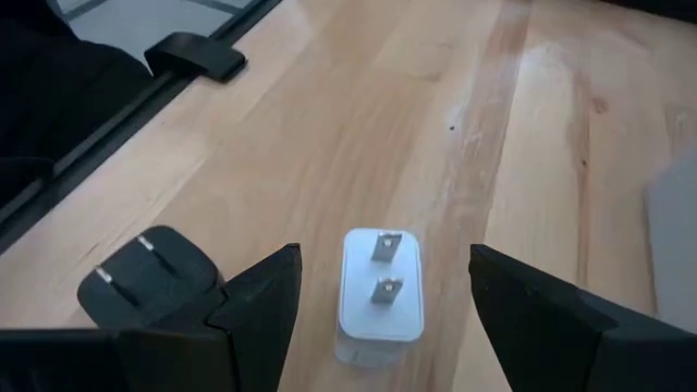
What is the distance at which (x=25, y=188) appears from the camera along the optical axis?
6.25 inches

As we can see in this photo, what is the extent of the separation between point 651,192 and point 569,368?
0.170 m

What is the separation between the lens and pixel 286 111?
0.660ft

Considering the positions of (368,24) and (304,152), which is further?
(368,24)

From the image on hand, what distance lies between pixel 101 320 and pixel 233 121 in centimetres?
12.4

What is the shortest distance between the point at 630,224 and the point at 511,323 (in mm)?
135

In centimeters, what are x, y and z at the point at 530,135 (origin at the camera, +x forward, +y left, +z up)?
(20.3, -10.5, 3.6)

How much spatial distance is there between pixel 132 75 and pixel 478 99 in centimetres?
49.4

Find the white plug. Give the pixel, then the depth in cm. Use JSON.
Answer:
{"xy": [380, 280], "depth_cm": 9.5}

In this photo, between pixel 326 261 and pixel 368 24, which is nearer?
pixel 326 261

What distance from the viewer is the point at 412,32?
0.260 m

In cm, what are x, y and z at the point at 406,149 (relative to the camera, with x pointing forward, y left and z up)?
(19.0, -3.1, 2.6)

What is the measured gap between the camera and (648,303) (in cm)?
14.7

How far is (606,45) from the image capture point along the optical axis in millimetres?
267

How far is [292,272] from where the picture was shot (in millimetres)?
91

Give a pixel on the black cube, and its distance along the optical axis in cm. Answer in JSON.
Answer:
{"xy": [147, 280], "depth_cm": 9.9}

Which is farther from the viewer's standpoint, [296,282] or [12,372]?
[296,282]

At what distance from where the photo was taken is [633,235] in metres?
0.167

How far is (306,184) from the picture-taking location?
17.2 cm
